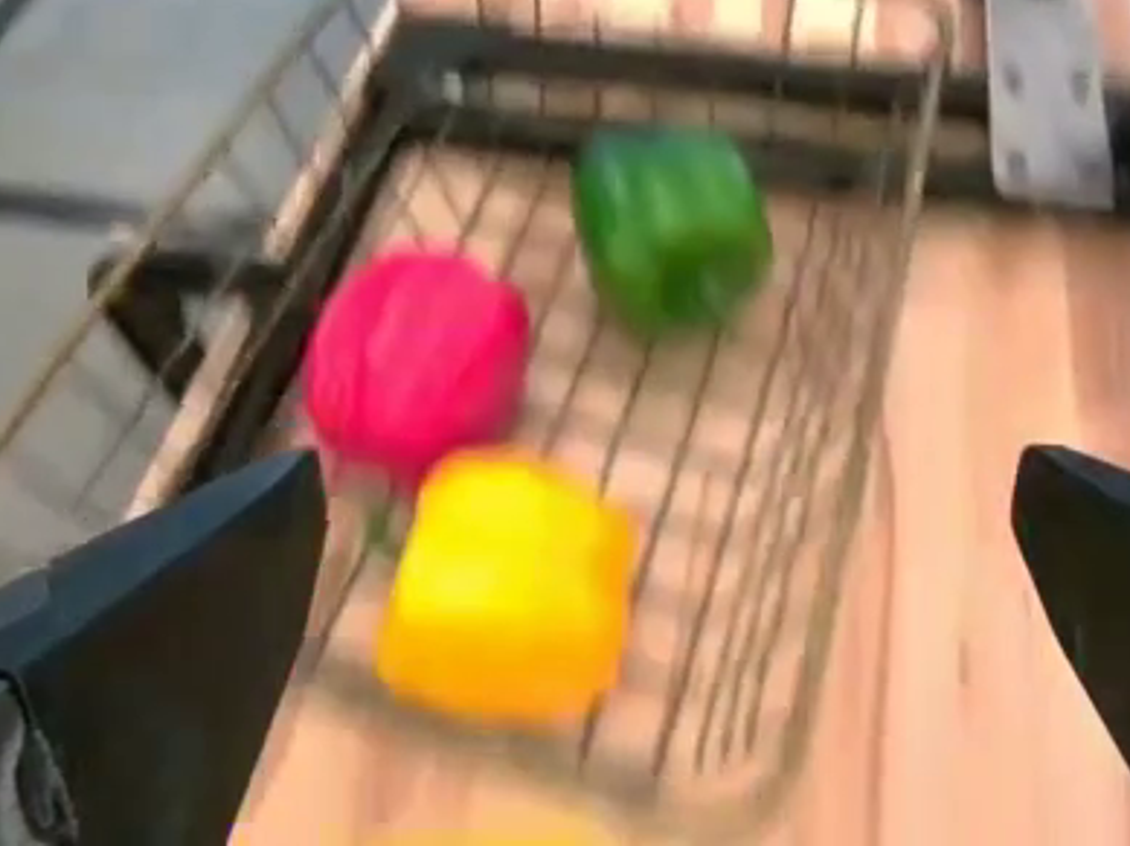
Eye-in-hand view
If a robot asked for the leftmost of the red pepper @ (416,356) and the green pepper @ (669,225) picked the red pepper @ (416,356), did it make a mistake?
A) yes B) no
B) no
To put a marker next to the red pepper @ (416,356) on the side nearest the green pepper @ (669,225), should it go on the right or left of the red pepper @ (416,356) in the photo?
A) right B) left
A) right
